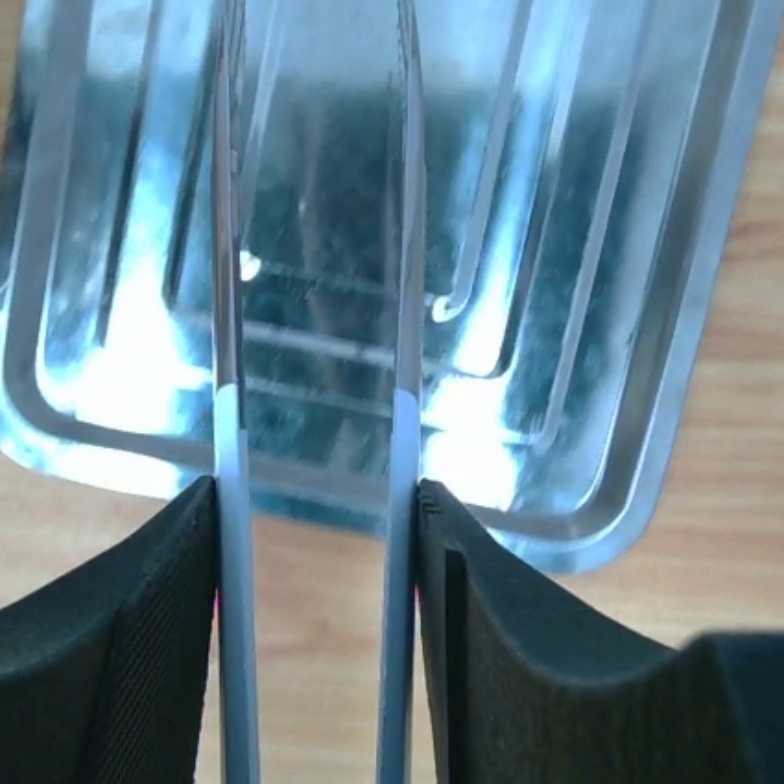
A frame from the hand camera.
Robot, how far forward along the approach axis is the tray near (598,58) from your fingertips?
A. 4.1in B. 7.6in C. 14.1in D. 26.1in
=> B.
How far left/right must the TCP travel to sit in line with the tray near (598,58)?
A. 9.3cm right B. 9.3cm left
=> A.
